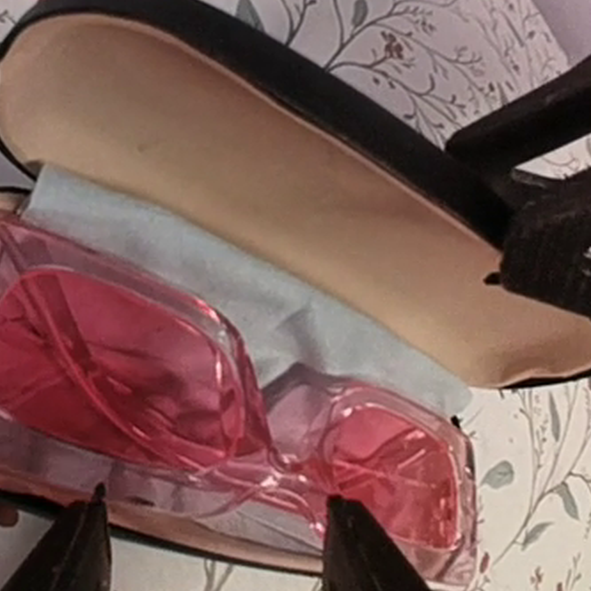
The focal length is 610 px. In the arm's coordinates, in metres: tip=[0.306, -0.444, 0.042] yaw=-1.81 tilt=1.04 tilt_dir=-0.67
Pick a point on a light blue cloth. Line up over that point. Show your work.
Light blue cloth: pixel (288, 322)
Where the gripper would land: (172, 523)
Gap right in the picture ≈ 0.024 m
Gap up in the picture ≈ 0.043 m
Picture right, in the arm's axes = (cos(yaw), sin(yaw)) = (cos(-1.81), sin(-1.81)) = (-0.237, -0.972)
Picture up, in the arm's axes = (-sin(yaw), cos(yaw)) = (0.972, -0.237)
Move = gap right * picture right + gap up * picture up = 0.024 * (-0.237, -0.972) + 0.043 * (0.972, -0.237) = (0.036, -0.034) m
Target = tip + move = (0.306, -0.444) + (0.036, -0.034) = (0.342, -0.478) m
Length of the move = sqrt(0.036^2 + (-0.034)^2) = 0.050 m
Lined up to begin with (within 0.02 m)? 0.050 >= 0.02, so no
